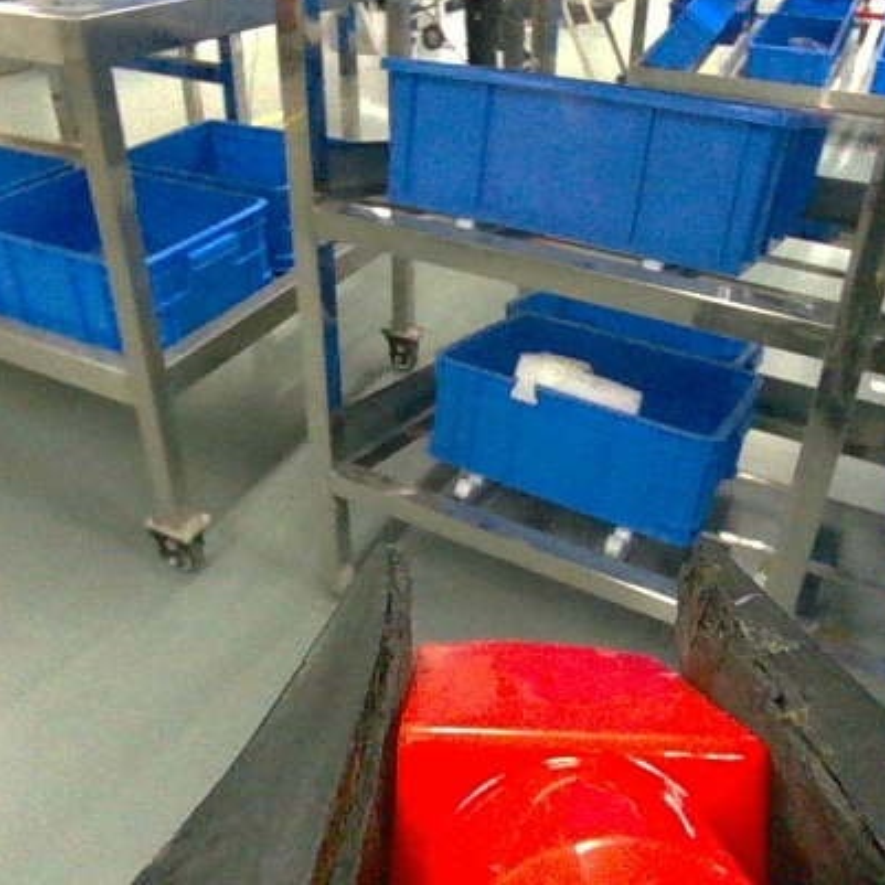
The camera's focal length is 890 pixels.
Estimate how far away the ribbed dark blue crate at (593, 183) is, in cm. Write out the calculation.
Real size ≈ 17.0 cm
Edges: (585, 241), (608, 84)
Size in pixels = √((608 - 585)² + (241 - 84)²) = 159 px
Distance = focal length × real size / size in pixels = 890 × 17.0 / 159 = 95.2 cm
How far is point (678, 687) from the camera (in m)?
0.089
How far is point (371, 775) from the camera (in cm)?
6.8
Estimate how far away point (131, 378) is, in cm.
132.2
